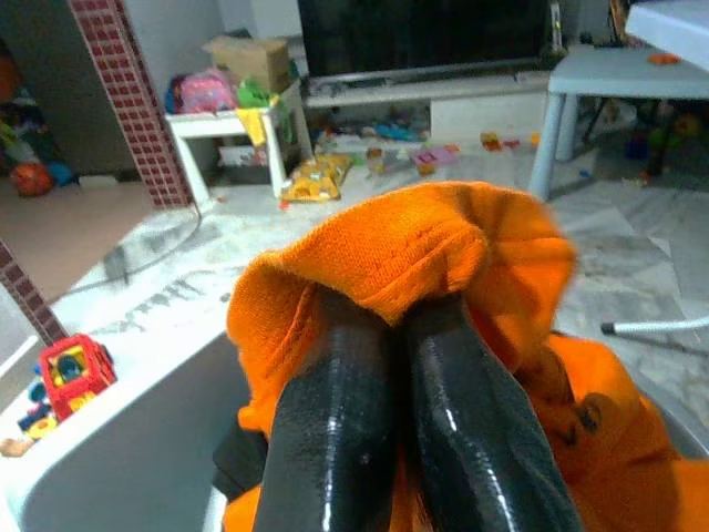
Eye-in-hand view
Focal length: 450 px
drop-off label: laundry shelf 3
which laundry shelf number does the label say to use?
the label says laundry shelf 3.
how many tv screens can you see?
there's one tv screen.
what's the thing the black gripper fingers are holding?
a piece of orange fabric
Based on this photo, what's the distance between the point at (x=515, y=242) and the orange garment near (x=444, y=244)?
Best guess: 0.048 m.
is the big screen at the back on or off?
it looks off
